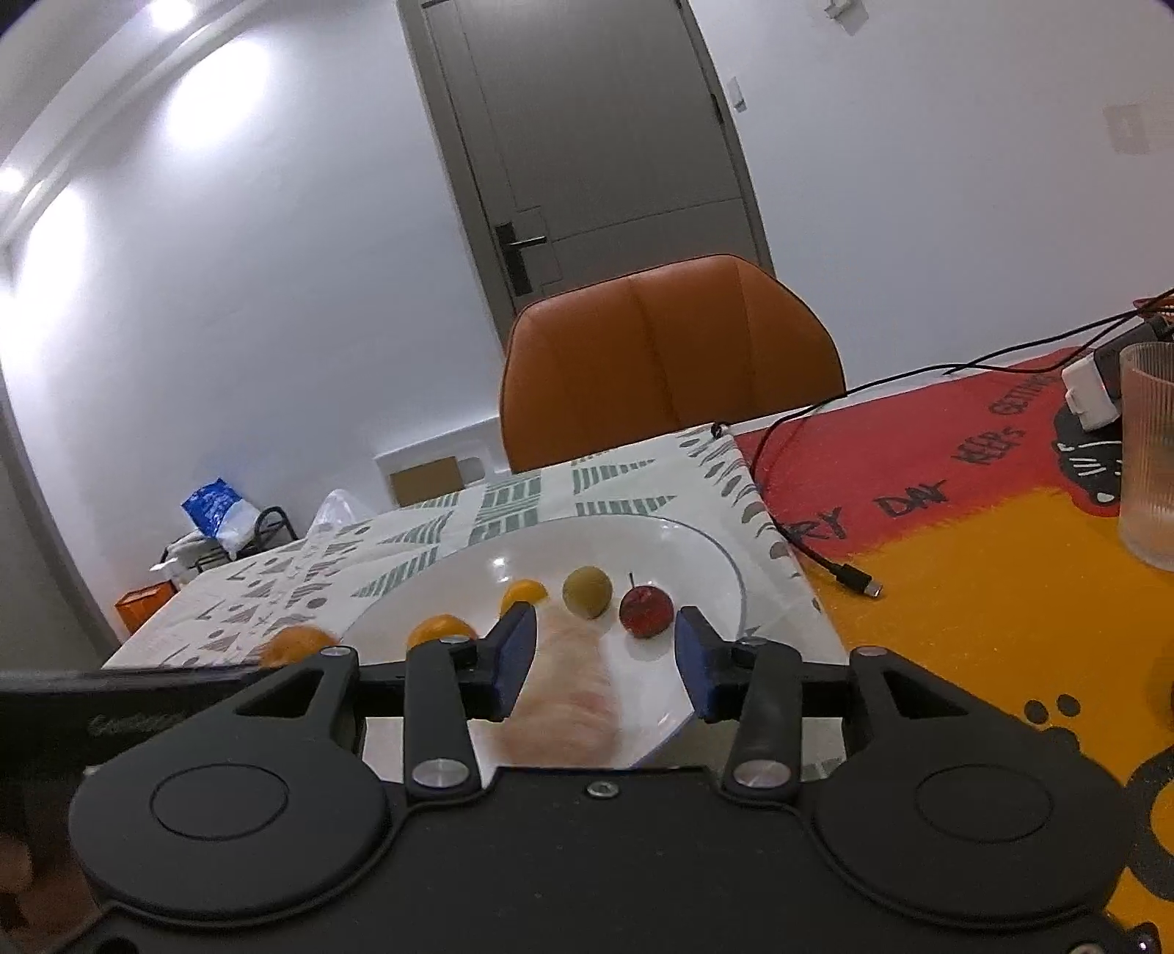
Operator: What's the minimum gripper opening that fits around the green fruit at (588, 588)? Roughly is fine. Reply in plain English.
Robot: That'd be about 1 inch.
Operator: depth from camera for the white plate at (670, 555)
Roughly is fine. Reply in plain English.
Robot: Approximately 11 inches.
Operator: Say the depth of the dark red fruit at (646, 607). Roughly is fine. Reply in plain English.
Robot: 10 inches, roughly.
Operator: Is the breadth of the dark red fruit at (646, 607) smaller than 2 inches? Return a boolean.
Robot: True
